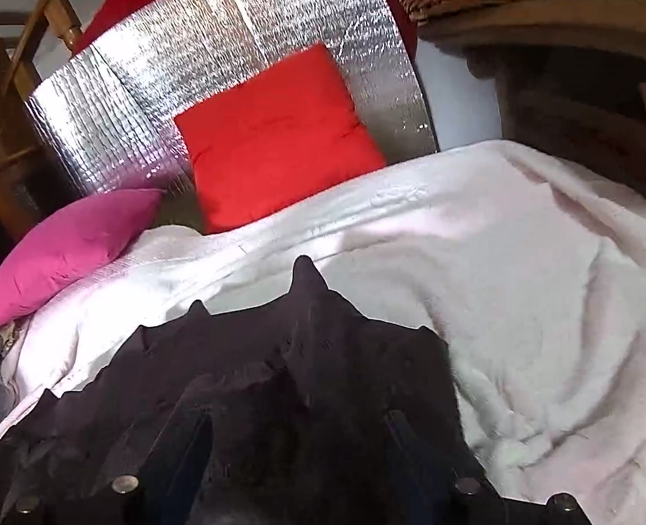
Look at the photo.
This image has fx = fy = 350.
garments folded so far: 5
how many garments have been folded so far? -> 5 garments
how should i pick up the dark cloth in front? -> pinch a raised fold and lift gently
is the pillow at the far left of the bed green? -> no, the pillow at the far left is pink.
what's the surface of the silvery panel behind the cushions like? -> shiny, crinkled and quilted-looking
Please report how much more distance separates the camera from the surface at (175,86) than from the surface at (479,417). Report lengths in centimeters. -> 57.2
